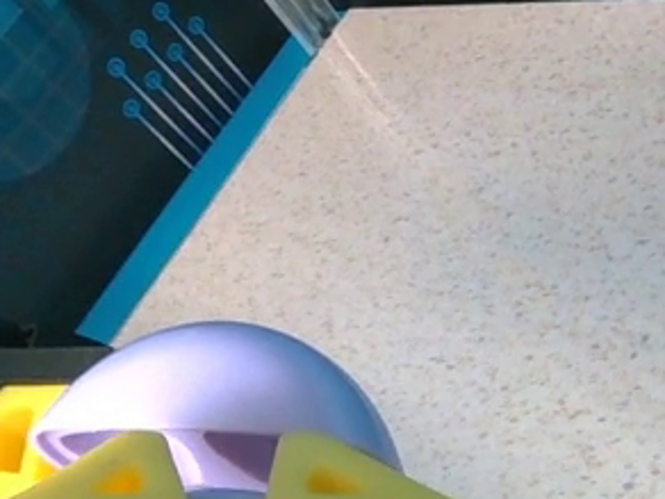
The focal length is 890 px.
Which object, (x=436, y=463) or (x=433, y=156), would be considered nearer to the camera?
(x=436, y=463)

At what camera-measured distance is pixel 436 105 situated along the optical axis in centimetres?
74.2

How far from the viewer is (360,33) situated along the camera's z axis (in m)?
0.870

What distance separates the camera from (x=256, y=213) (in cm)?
79.0

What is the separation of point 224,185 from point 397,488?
0.781 m

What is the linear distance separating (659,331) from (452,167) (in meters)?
0.217

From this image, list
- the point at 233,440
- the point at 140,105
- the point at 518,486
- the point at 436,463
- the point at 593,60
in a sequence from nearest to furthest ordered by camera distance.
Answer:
the point at 233,440
the point at 518,486
the point at 436,463
the point at 593,60
the point at 140,105

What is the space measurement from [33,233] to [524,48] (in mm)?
460

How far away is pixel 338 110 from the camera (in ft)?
2.666

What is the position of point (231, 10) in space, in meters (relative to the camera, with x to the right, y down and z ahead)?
(-0.105, -0.248, 0.901)

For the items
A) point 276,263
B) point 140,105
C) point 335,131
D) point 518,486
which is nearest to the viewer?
point 518,486

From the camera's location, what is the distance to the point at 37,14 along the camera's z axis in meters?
0.762

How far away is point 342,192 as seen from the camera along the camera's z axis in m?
0.740

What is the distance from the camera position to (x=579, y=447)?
20.01 inches

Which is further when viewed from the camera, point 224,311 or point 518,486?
point 224,311

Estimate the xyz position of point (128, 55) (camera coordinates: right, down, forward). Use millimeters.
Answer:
(-196, -186, 831)

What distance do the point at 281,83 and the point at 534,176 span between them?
14.16 inches

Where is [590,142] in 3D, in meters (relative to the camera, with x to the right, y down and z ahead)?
(0.174, -0.074, 0.630)

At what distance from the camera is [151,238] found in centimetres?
86.8

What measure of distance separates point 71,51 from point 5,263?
0.669 ft

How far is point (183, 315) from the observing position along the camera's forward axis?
0.758m

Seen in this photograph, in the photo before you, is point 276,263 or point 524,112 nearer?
point 524,112

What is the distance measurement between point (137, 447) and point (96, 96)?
77.4 centimetres
